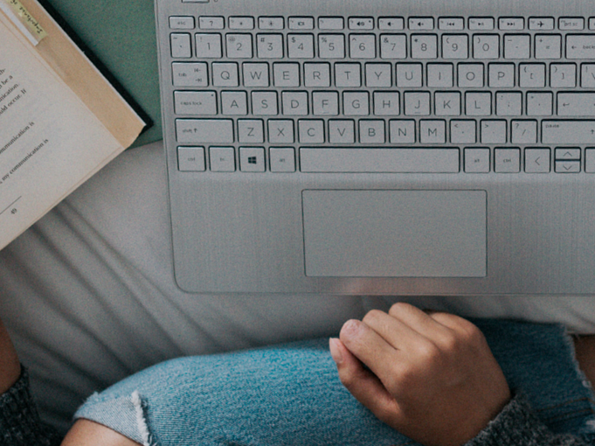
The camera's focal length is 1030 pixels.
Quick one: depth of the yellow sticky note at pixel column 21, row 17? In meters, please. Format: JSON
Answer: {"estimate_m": 0.653}
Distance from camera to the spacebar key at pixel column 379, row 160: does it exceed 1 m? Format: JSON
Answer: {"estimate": false}
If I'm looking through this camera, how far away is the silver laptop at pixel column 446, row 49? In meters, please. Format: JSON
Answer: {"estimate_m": 0.634}
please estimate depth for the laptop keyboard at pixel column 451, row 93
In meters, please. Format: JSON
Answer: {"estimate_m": 0.638}
